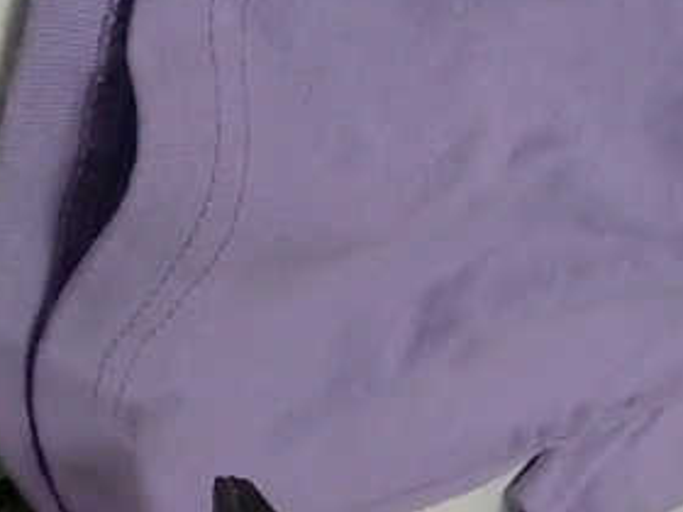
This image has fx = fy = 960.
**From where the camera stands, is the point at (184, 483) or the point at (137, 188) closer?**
the point at (137, 188)

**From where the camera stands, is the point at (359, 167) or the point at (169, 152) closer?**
the point at (169, 152)

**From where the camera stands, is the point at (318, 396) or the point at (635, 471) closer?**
the point at (318, 396)

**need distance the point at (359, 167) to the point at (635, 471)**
26.7 cm

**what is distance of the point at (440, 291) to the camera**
20.1 cm

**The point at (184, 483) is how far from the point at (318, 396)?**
3.4 cm

